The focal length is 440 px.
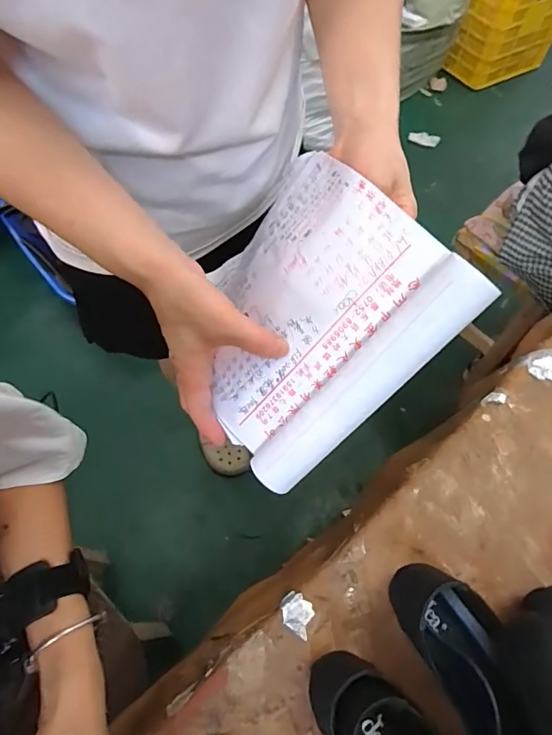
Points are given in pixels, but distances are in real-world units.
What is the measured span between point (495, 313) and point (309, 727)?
891 millimetres

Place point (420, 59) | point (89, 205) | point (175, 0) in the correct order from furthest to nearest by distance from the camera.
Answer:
point (420, 59), point (89, 205), point (175, 0)

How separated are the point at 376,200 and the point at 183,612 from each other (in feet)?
3.291

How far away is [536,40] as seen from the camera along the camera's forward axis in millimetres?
1971

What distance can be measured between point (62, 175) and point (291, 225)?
173mm

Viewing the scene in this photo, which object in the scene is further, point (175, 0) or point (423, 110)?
point (423, 110)

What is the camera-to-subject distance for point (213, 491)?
114.5 cm

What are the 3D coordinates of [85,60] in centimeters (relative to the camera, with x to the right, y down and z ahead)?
(-13.1, -21.2, 30.6)

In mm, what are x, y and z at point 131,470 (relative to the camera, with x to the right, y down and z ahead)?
(-390, 277, 1200)

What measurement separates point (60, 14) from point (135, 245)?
0.133 metres

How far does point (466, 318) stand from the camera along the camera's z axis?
0.277 meters

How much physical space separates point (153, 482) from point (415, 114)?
6.165ft

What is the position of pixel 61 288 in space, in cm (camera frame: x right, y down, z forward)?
(-62.0, -22.7, 128.7)

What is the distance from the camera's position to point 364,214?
31.3cm

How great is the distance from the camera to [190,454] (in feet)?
3.919

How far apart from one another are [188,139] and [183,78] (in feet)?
0.193

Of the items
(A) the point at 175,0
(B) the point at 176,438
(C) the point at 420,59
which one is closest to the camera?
(A) the point at 175,0

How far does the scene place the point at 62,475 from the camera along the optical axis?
0.337 m

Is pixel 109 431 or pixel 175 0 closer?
pixel 175 0

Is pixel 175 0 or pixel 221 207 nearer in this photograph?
pixel 175 0

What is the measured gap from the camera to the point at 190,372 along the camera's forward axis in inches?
12.90

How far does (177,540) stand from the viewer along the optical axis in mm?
1089

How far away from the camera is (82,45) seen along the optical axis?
0.922 ft
